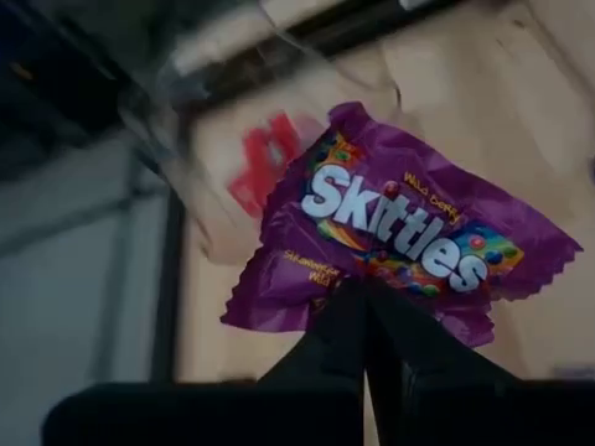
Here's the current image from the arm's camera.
Point (325,349) lies at roughly 2.6 inches from the camera.
The vector from point (544,347) to point (44,202) has a length of 98.0 inches.
In the depth comparison of point (384,188) and point (44,202), the closer one is point (384,188).
